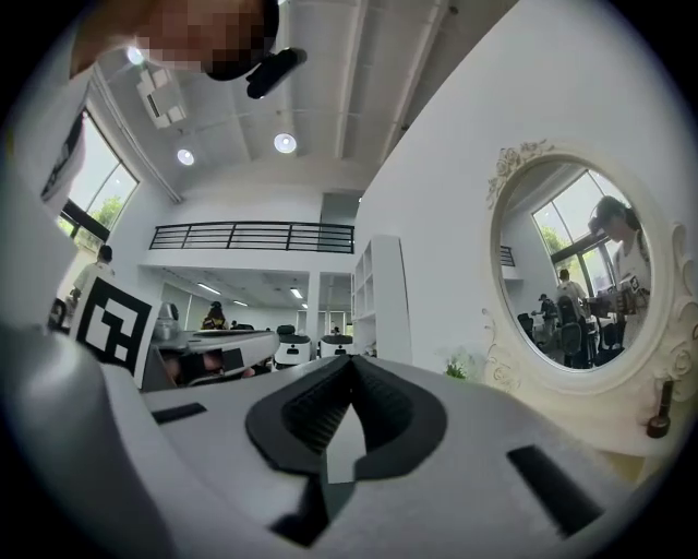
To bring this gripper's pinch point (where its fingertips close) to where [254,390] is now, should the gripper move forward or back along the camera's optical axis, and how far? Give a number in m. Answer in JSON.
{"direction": "back", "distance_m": 0.047}

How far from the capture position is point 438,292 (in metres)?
0.795

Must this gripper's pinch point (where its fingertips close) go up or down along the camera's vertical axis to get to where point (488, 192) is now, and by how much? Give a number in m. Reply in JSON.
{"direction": "up", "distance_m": 0.346}

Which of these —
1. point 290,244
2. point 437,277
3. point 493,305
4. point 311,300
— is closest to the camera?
point 493,305

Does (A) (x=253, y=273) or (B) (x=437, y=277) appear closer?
(B) (x=437, y=277)

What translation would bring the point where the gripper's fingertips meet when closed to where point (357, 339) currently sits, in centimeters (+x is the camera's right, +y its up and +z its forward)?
(7.7, -64.7, 161.4)

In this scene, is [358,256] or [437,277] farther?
[358,256]

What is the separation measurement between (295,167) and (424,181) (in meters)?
4.896

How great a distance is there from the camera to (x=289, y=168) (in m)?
4.345

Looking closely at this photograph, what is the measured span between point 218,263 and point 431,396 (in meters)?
4.440

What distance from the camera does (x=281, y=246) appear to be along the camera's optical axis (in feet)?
11.838

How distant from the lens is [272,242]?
3590 mm

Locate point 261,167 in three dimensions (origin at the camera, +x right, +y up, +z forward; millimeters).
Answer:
(-2829, 3394, 4263)

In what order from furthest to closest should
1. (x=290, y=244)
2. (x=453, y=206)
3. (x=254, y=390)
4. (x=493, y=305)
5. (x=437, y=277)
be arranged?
(x=290, y=244) > (x=437, y=277) > (x=453, y=206) > (x=493, y=305) > (x=254, y=390)

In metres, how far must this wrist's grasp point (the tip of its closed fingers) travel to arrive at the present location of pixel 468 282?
0.692

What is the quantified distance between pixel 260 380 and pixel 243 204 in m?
5.255

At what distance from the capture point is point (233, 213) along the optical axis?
376.5 cm

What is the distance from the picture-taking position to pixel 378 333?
107.0 cm

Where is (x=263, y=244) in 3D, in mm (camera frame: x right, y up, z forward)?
(-2056, 729, 3561)

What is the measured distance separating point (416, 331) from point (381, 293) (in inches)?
14.11

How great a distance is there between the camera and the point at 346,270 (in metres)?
3.493

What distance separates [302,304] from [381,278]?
184.35 inches

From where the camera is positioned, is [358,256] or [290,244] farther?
[290,244]

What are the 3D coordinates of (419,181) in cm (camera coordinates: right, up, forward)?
(47.2, 64.2, 99.4)

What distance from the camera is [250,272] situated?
3380mm

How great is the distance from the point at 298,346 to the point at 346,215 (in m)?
3.692

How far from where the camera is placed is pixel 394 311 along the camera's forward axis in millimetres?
1136
